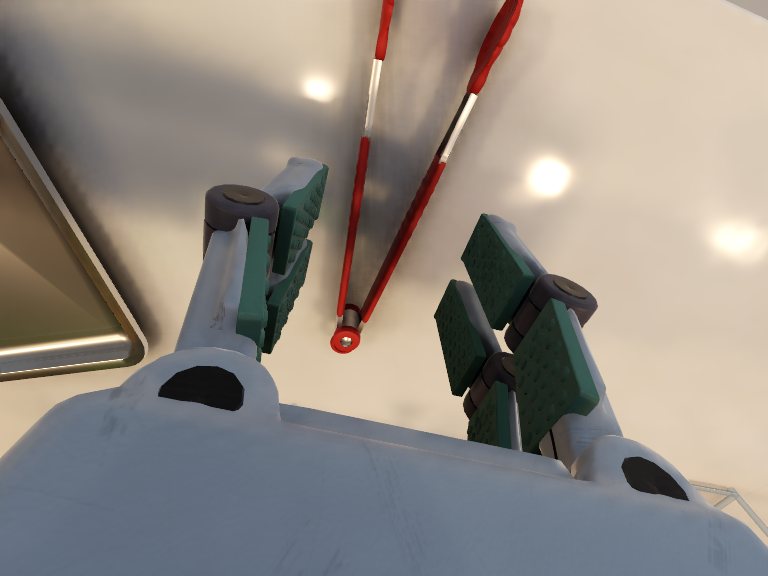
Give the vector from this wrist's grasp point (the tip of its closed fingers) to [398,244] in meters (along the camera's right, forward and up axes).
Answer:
(0.006, 0.056, 0.016)

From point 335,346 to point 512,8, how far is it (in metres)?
0.188

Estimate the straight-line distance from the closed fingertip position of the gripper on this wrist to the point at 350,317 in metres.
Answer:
0.094

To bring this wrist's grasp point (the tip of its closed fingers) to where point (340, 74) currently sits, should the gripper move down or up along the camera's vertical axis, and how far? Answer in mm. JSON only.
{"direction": "up", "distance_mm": 92}

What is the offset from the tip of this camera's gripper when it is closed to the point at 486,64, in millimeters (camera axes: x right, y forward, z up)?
(40, 14, 83)

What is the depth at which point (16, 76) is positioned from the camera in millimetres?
164

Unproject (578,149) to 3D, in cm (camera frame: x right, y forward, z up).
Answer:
(10.0, 18.4, 7.1)

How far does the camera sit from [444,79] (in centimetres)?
16.7

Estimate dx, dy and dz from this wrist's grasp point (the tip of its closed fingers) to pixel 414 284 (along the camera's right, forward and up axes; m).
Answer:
(0.018, 0.094, -0.005)

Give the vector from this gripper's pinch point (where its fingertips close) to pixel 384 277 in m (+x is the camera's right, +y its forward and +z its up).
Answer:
(-0.001, 0.063, -0.001)

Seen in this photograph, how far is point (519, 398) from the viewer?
0.082 metres

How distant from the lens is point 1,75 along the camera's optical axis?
0.163m

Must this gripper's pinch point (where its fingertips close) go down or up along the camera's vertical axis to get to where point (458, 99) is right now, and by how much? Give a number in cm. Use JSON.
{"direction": "up", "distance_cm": 8.3}

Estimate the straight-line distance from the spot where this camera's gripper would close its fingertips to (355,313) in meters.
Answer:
0.099

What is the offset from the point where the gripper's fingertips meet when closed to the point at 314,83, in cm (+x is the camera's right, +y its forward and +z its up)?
(-3.4, 3.8, 8.8)

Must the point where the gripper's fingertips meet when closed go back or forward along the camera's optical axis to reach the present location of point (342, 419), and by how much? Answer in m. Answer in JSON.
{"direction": "back", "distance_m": 0.084}

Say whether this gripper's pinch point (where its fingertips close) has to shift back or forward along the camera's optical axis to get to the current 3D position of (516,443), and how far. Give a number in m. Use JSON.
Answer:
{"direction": "back", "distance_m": 0.043}

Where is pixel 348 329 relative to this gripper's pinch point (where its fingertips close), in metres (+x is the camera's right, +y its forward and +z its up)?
(-0.021, 0.076, -0.031)
